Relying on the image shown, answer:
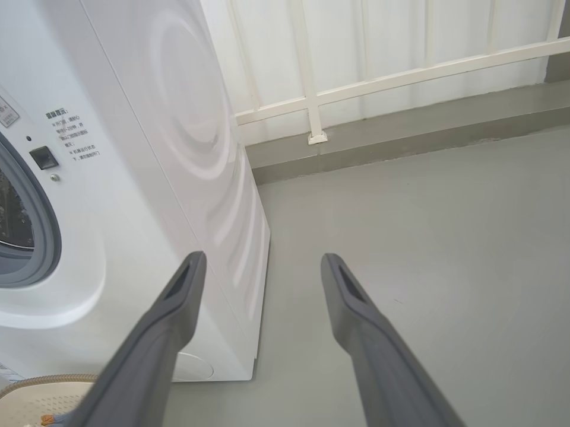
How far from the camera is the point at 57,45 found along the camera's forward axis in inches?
7.60

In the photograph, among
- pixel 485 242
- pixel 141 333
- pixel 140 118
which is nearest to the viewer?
pixel 141 333

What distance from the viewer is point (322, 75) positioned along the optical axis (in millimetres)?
1013

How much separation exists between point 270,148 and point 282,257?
0.547m

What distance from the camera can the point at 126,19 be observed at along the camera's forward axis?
0.271 meters

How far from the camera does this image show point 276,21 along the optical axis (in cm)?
91.3

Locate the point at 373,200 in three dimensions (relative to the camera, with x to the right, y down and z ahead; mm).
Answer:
(249, -39, 861)

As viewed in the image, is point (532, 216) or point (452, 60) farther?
point (452, 60)

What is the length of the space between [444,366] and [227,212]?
412mm

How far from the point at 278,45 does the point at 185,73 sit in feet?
2.209

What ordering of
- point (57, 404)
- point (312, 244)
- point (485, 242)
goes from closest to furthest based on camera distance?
point (57, 404)
point (485, 242)
point (312, 244)

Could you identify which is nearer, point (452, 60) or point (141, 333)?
point (141, 333)

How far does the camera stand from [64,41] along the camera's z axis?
0.643ft

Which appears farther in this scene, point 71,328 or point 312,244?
point 312,244

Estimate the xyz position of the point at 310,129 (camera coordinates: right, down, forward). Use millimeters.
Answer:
(96, -328, 1152)

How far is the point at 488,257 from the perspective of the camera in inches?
24.26

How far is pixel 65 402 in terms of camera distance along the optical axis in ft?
1.465

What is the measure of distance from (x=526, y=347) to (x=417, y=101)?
0.921 m

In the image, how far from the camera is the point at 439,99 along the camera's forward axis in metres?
1.122

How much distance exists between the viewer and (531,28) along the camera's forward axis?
0.901 metres

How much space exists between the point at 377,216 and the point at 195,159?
1.816 ft

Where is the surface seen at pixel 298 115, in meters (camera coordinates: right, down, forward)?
(0.052, -0.373, 1.118)

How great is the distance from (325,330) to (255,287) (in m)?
0.153
